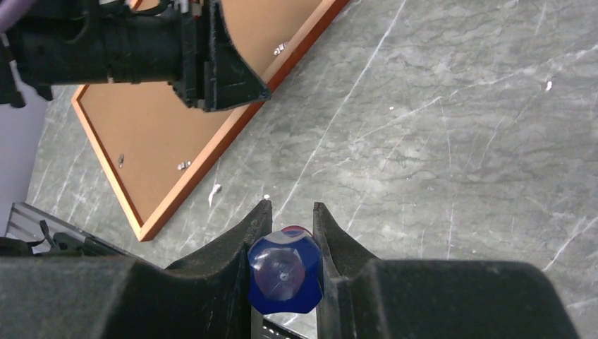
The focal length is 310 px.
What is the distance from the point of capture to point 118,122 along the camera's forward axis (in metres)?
0.515

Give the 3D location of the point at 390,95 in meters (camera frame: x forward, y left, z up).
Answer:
(0.312, -0.088, 0.074)

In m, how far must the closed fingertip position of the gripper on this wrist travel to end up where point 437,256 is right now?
0.188

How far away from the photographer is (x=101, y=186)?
51.8cm

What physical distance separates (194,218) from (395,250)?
0.869ft

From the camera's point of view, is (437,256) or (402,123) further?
(402,123)

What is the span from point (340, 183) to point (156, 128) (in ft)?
1.028

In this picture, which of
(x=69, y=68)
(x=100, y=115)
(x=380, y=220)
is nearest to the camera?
(x=69, y=68)

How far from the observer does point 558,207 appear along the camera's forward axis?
0.240m

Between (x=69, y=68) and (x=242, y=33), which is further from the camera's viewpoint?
(x=242, y=33)

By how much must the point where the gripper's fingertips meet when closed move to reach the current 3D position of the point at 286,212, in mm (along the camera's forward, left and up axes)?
(201, 15, -32)

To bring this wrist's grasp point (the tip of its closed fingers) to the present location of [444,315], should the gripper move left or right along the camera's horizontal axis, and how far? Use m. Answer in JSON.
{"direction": "right", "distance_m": 0.020}

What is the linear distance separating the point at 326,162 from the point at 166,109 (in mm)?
278

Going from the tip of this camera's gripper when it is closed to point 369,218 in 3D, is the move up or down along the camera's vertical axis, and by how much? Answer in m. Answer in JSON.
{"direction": "down", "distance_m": 0.032}

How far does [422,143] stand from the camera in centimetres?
29.3

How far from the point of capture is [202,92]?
0.285 meters

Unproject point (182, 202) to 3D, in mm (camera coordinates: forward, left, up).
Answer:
(429, 171, -48)

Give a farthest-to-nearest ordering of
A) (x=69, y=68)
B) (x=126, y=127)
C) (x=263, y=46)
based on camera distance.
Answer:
(x=126, y=127) > (x=263, y=46) > (x=69, y=68)

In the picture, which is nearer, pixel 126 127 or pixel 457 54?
pixel 457 54

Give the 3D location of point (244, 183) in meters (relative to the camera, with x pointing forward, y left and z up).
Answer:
(0.382, 0.075, -0.019)

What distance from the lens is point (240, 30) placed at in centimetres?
41.6

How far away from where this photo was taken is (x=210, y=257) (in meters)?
0.079

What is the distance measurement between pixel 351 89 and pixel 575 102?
0.631 ft

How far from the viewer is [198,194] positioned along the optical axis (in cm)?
41.4

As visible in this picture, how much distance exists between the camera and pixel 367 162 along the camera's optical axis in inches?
12.38

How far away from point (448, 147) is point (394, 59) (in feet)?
0.347

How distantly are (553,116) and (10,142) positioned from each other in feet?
2.895
